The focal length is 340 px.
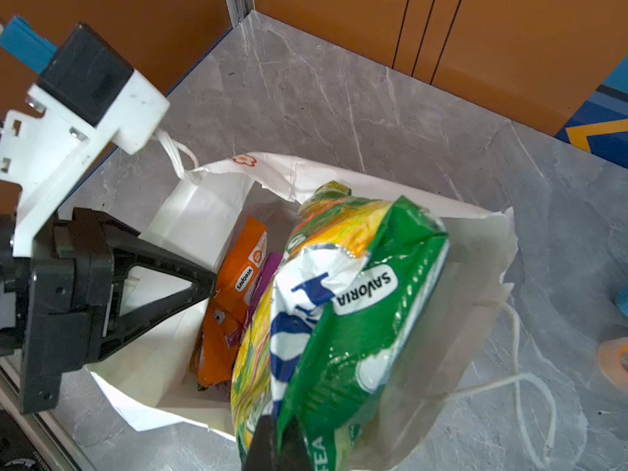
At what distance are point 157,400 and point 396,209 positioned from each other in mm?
190

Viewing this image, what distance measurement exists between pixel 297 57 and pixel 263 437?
2.154 ft

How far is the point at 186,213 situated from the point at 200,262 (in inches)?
1.23

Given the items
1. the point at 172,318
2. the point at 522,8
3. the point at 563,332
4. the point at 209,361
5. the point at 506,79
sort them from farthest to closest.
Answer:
the point at 506,79 > the point at 522,8 > the point at 563,332 > the point at 209,361 > the point at 172,318

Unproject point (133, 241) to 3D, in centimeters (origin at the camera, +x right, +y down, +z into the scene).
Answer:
(-9.6, 0.3, 16.9)

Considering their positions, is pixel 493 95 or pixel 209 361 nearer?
pixel 209 361

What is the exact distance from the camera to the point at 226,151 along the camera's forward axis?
1.809 ft

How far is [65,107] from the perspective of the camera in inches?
5.15

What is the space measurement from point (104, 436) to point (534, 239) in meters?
0.60

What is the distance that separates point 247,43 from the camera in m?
0.65

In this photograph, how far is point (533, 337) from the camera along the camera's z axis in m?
0.44

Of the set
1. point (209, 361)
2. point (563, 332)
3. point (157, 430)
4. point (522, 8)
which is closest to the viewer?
point (209, 361)

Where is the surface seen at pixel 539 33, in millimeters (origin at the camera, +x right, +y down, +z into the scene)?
(288, -246, 480)

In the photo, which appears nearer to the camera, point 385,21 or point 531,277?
point 531,277

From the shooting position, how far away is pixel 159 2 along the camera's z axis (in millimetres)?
550

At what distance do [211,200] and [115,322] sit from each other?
86 millimetres

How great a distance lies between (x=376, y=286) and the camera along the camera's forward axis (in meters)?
0.10

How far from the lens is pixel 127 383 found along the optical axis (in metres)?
0.19

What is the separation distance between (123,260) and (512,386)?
0.43 m

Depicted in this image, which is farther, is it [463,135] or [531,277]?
[463,135]

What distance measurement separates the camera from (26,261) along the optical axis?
0.14 meters

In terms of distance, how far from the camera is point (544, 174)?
1.729 ft

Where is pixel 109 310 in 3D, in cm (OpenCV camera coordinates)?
(-10.7, 3.6, 16.5)
